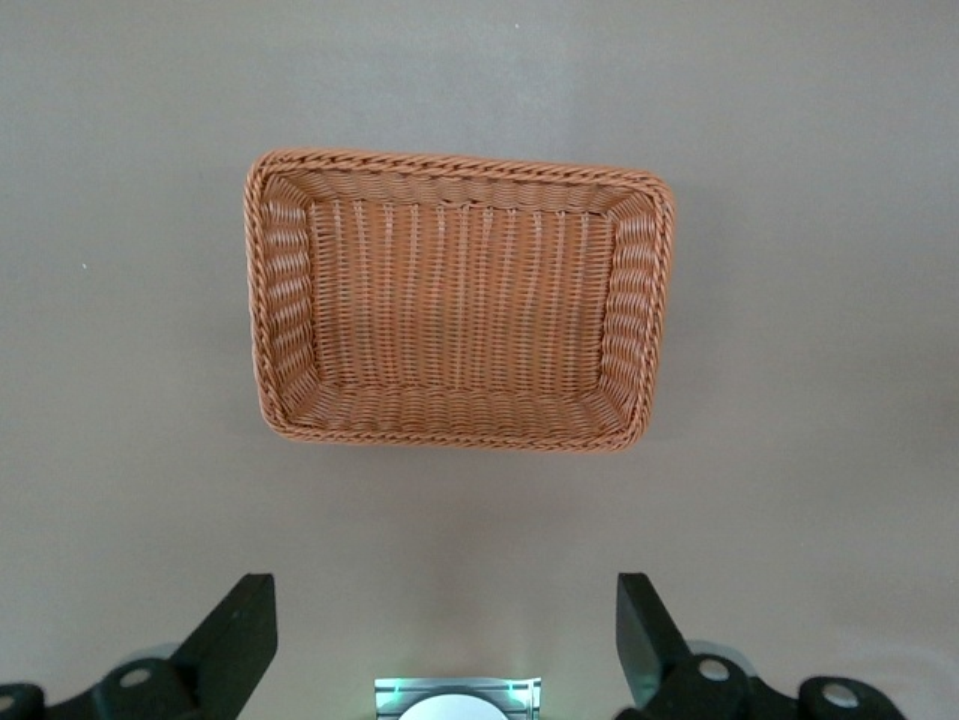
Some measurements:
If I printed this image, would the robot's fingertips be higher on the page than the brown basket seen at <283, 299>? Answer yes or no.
no
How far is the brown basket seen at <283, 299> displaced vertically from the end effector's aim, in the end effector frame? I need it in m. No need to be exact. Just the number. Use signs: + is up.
+0.09
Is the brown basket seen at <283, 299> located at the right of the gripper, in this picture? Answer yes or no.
no
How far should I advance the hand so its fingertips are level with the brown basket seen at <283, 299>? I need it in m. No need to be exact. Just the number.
0.34
